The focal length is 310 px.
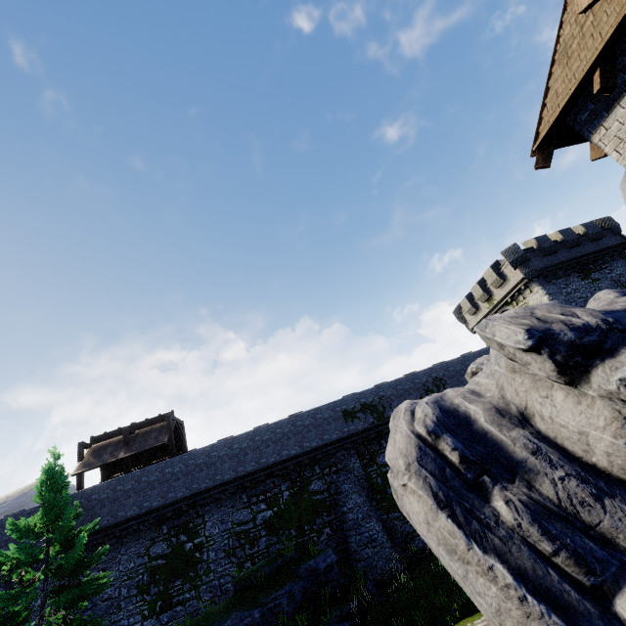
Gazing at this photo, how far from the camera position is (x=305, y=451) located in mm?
21188

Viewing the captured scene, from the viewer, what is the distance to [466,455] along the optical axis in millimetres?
3617

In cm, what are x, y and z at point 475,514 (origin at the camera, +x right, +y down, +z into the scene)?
(168, 208, 323)

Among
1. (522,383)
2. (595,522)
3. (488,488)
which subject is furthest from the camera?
(522,383)

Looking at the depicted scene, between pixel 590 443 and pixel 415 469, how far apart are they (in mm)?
1748

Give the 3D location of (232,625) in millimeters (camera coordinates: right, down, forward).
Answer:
(-3325, 12878, 12898)

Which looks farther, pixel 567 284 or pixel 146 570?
pixel 567 284

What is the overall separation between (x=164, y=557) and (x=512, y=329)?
23.7 m

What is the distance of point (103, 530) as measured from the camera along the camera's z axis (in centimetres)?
1888

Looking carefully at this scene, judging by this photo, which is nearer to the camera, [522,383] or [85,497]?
[522,383]

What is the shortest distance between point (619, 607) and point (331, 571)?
57.1 feet

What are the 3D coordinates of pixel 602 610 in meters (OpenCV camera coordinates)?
(2.27, 2.34, 2.46)

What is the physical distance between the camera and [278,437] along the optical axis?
71.0 ft

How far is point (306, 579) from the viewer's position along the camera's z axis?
14.8 metres

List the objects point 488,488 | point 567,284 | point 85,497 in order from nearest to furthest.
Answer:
point 488,488 → point 85,497 → point 567,284

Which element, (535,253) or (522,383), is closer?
(522,383)

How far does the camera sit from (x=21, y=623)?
1123 cm

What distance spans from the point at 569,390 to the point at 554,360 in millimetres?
508

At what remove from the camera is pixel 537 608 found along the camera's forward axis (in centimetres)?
256

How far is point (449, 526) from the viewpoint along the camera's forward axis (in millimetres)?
3260

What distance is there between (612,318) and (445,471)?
7.70ft

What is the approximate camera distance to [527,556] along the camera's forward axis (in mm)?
2850

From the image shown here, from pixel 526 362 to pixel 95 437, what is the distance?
1131 inches
